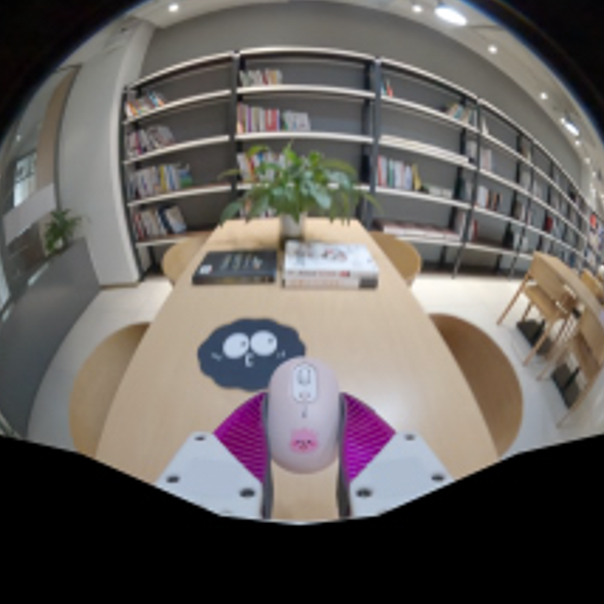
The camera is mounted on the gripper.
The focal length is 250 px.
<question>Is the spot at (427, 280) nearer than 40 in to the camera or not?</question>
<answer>No.</answer>
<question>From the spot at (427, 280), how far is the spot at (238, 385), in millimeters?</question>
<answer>My estimate is 2413 mm.</answer>
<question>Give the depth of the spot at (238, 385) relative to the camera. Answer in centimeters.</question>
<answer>The spot at (238, 385) sits about 40.9 cm away.</answer>
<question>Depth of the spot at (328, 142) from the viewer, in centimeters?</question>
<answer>Somewhere near 185.3 cm.</answer>
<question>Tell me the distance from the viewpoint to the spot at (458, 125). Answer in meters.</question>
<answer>About 1.577 m from the camera.</answer>
